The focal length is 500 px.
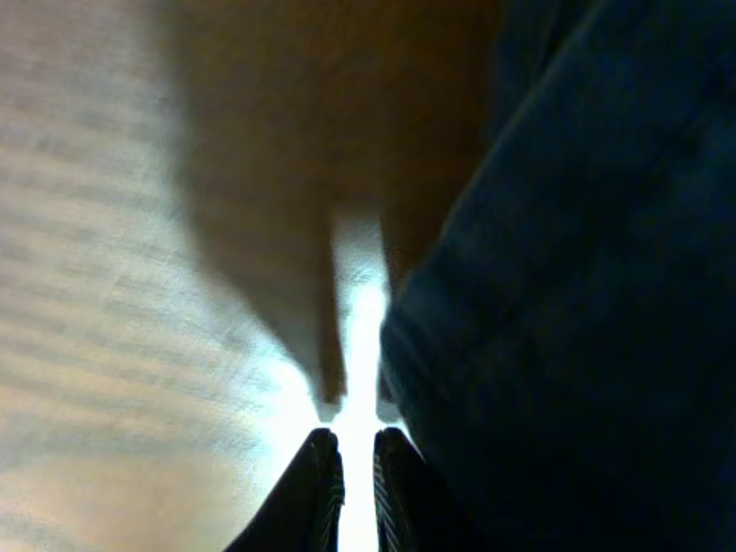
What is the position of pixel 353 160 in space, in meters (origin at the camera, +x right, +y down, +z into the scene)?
(-0.002, -0.017, 0.073)

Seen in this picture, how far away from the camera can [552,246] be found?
81mm

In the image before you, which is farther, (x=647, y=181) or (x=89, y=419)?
(x=89, y=419)

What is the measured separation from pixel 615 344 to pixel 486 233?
0.106 feet

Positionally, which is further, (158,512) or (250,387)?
(158,512)

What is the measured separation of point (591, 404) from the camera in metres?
0.094

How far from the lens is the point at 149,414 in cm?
10.1

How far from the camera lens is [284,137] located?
0.235ft

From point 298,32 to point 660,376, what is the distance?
8.4cm

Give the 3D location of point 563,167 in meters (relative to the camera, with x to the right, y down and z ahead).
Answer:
(0.029, -0.016, 0.075)

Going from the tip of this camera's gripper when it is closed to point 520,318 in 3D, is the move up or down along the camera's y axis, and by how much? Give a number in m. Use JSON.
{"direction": "up", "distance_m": 0.027}

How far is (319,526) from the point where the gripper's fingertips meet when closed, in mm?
21

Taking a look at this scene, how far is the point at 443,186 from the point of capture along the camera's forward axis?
2.98 inches

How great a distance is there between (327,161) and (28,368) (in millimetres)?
72

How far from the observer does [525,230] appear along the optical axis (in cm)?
8.0

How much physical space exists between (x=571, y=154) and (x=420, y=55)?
0.027 metres

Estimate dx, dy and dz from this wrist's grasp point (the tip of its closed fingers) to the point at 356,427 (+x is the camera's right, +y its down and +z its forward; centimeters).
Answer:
(0.0, -0.3, 0.8)

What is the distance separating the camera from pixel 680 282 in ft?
0.271

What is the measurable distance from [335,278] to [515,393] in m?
0.041

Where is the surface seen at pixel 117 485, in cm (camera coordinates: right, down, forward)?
(-5.8, 4.8, 11.3)

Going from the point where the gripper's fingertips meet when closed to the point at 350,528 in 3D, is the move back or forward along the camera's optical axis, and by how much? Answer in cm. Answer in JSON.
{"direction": "forward", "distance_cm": 2.6}

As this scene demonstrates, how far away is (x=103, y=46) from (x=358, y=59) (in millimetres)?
34

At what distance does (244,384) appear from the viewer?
0.317 feet

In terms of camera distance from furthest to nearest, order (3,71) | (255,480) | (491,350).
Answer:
(255,480) > (491,350) > (3,71)

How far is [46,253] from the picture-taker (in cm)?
8.1

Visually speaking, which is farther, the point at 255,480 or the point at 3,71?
the point at 255,480

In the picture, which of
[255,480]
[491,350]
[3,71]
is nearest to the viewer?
[3,71]
